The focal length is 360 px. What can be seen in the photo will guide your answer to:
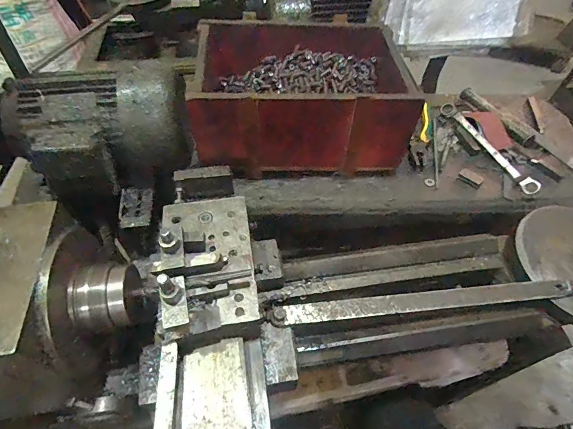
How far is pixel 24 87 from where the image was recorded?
0.567 m

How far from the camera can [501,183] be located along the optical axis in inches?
25.63

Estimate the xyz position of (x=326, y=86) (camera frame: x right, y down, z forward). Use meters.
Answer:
(0.070, -0.224, 0.634)

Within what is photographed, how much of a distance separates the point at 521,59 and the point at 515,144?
2000 mm

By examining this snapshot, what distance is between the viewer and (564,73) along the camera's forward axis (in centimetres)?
203.8

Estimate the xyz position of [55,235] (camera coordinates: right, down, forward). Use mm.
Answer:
(-226, 20, 354)

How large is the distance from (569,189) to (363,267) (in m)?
0.426

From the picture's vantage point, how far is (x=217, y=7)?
1.029 metres

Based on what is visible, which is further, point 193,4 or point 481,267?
point 193,4

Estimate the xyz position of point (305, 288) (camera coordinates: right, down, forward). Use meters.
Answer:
(0.028, 0.108, 0.526)

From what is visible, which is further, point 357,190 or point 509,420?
point 509,420

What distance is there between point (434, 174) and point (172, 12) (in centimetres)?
91.4

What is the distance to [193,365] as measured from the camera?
1.357 ft

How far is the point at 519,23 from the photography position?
0.744 meters

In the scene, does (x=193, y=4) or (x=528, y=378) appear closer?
(x=193, y=4)

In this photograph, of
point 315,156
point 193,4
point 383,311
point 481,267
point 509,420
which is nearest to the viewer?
point 383,311

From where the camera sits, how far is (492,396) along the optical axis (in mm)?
1231

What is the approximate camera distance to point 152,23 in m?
1.105

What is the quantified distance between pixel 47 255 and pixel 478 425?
1391 millimetres

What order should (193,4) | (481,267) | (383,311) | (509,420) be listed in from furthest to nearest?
(509,420)
(193,4)
(481,267)
(383,311)

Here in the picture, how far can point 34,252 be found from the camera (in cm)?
34.2

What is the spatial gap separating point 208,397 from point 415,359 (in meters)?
0.333

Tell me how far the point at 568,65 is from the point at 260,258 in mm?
2237
